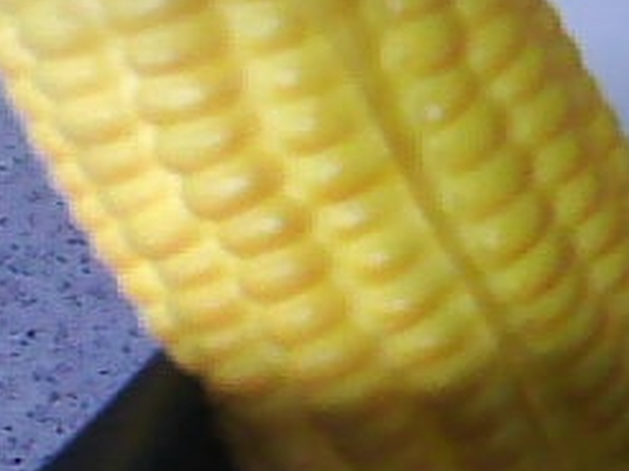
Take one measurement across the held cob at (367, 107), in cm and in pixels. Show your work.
Physical size ~ 4.1 cm
Endpoints: (106, 261), (545, 3)
Apparent size = sqrt((545 - 106)**2 + (261 - 3)**2) = 509 px
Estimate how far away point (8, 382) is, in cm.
32.1
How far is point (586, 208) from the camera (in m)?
0.10
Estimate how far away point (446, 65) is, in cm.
9.7
